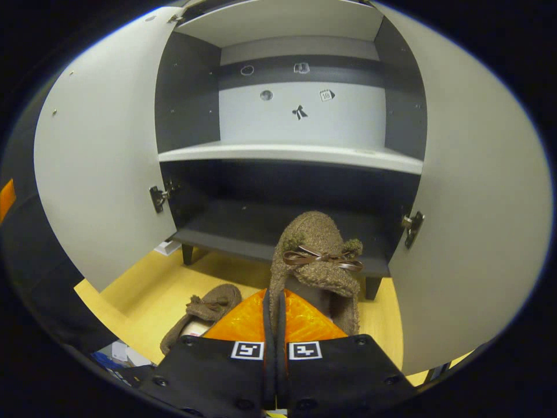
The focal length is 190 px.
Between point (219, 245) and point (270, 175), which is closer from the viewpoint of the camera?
point (219, 245)

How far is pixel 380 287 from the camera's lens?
0.340 metres

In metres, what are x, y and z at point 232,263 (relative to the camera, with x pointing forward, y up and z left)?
(0.434, -0.155, 0.113)

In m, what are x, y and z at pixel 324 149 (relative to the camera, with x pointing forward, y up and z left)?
(0.232, 0.090, -0.061)

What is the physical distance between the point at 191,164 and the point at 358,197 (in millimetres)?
444

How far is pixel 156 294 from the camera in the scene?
0.315m

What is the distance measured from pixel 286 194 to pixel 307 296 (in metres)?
0.415

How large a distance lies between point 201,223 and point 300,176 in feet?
0.974

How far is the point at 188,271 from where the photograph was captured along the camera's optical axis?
0.399m

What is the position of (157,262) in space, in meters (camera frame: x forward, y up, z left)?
(0.420, -0.167, 0.338)

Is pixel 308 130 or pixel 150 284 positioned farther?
pixel 308 130

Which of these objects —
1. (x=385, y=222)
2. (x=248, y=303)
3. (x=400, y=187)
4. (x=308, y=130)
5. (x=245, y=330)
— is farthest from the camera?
(x=308, y=130)

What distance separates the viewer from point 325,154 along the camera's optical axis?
0.225 meters

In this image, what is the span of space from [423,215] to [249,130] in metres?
0.514

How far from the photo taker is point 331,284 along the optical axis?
4.74 inches

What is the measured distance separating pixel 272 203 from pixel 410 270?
1.271 ft

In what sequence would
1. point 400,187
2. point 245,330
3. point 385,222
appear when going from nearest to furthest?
1. point 245,330
2. point 400,187
3. point 385,222

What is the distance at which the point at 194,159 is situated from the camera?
413 mm

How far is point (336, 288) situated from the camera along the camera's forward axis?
12.1cm

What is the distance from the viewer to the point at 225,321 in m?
0.087

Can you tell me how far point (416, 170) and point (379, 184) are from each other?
0.877ft

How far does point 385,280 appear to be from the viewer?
1.177 ft
